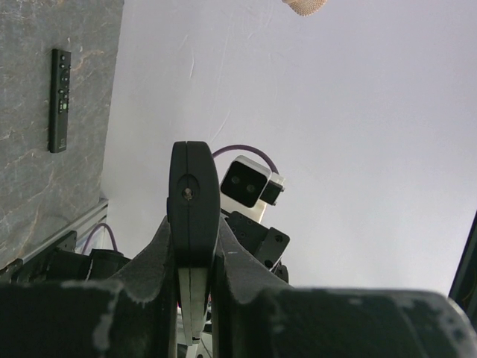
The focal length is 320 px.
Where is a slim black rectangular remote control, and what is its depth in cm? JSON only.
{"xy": [59, 76], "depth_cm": 46.3}
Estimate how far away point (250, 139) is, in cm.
79.2
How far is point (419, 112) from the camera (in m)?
0.751
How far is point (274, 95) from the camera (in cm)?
76.7
